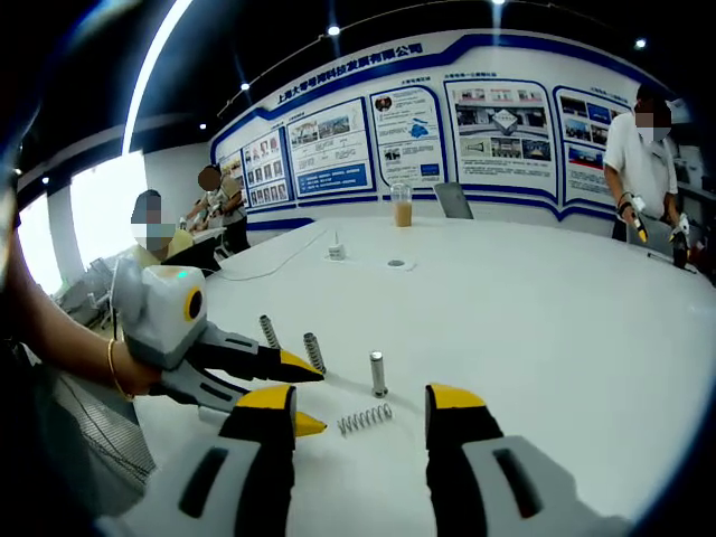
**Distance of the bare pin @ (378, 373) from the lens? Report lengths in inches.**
8.4 inches.

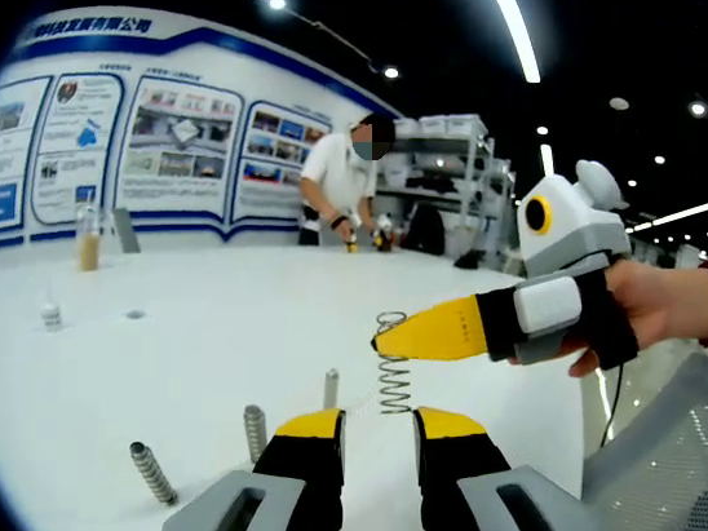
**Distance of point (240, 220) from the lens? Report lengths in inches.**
87.7 inches.

